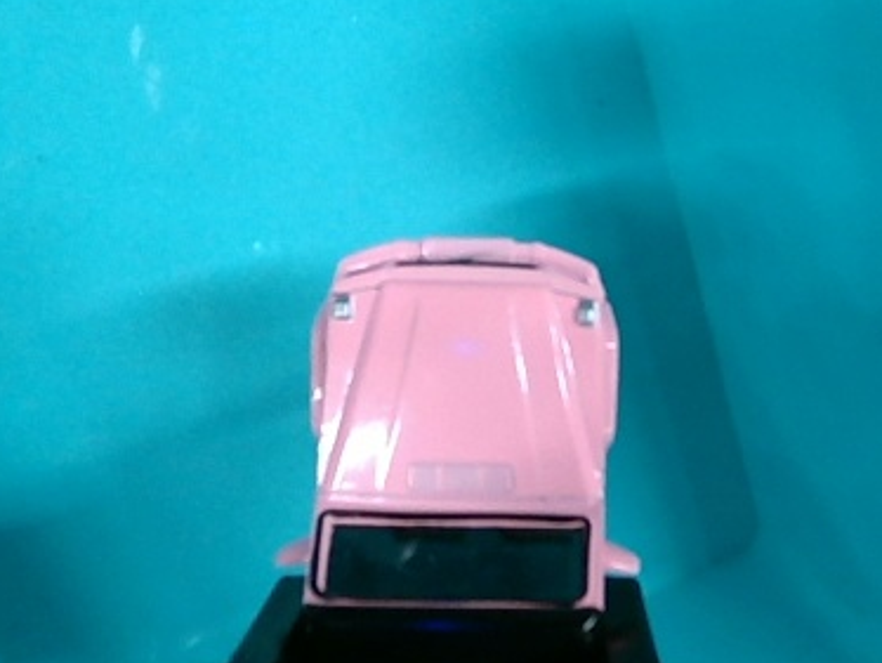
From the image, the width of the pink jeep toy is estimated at 4.9 cm.
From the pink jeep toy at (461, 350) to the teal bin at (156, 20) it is 12.2 cm.
